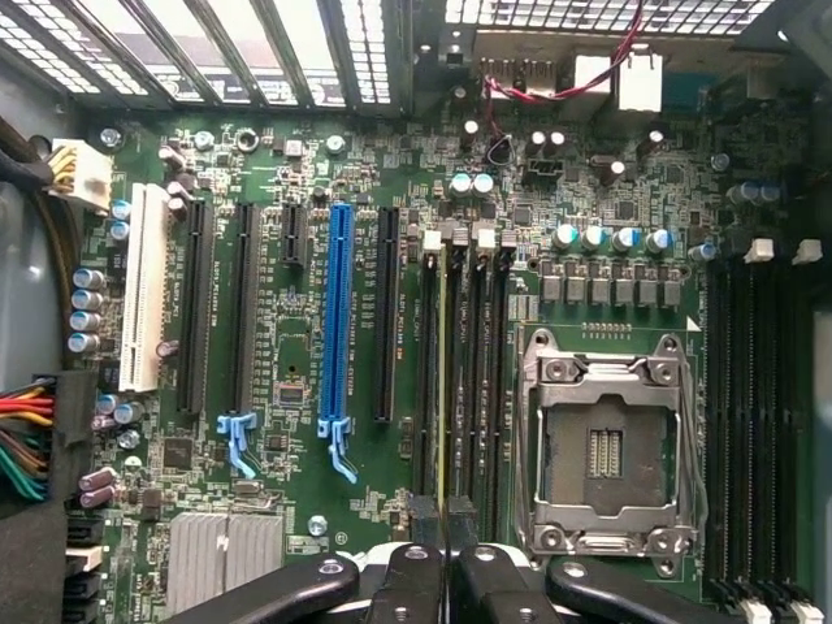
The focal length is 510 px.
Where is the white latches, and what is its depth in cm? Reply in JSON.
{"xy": [432, 239], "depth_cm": 20.5}
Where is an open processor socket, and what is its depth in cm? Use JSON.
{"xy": [605, 449], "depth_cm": 21.8}
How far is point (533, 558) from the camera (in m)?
0.217
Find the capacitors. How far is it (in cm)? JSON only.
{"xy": [460, 183], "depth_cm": 21.8}
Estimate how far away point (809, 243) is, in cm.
20.7
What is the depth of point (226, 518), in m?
0.212
